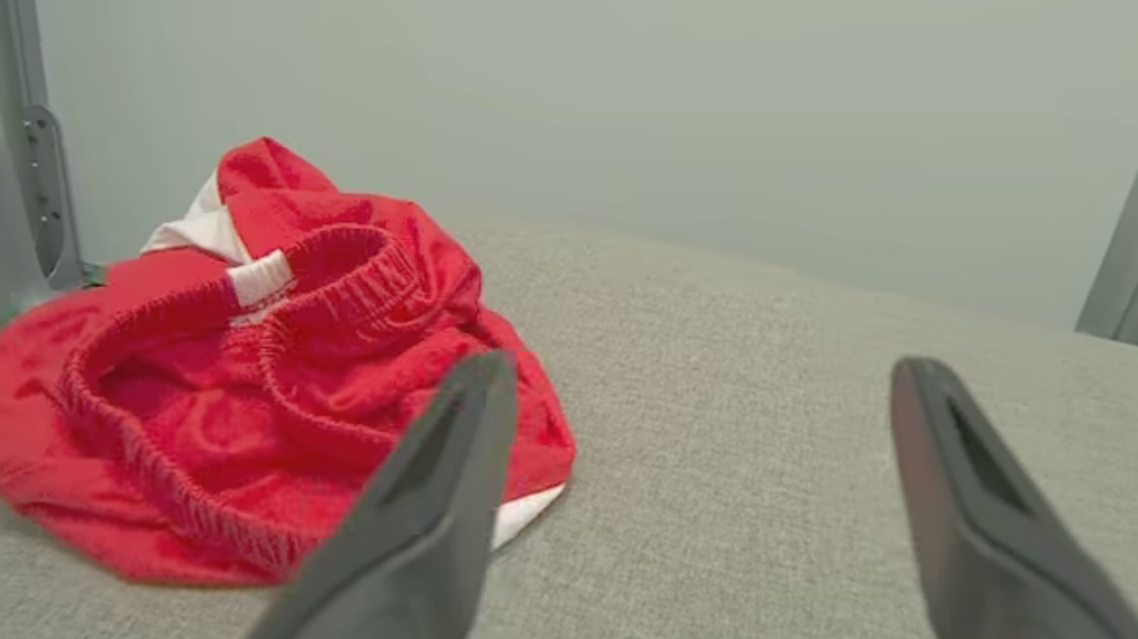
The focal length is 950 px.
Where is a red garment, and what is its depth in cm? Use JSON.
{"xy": [194, 419], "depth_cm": 29.5}
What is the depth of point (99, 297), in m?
0.33
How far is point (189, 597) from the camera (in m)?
0.26
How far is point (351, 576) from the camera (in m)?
0.08
